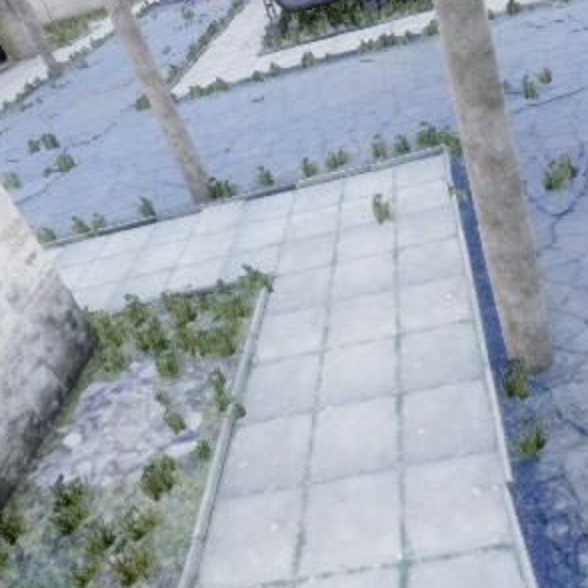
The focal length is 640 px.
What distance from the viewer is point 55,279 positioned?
9.82m

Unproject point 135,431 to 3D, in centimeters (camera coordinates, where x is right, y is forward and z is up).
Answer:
(-185, 847, -160)

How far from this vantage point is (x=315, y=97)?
56.3 ft

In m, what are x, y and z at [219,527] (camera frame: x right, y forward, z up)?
(-0.68, 6.92, -2.26)

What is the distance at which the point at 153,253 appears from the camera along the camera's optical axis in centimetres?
1252

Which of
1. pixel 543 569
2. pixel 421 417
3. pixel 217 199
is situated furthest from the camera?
pixel 217 199

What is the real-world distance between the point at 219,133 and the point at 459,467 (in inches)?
508

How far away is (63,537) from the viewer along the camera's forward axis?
763cm

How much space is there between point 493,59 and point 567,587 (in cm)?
430

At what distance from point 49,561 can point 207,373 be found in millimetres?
2634

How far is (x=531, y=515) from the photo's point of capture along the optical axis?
5.68 meters

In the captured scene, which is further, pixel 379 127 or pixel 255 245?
pixel 379 127

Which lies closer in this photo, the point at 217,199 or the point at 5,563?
the point at 5,563

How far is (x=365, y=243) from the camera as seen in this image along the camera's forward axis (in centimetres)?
1024

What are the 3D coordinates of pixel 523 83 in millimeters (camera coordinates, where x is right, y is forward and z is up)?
(4863, 12592, 4487)

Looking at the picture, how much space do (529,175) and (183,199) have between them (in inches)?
295

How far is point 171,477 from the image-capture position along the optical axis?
7.52 m

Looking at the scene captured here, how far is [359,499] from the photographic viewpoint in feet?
21.4

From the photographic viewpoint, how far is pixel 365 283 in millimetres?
9361

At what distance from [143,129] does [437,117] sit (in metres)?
9.98

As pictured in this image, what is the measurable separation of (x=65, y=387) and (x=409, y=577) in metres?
5.79

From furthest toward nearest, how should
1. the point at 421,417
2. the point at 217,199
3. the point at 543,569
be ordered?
the point at 217,199, the point at 421,417, the point at 543,569

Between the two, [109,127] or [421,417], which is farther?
[109,127]
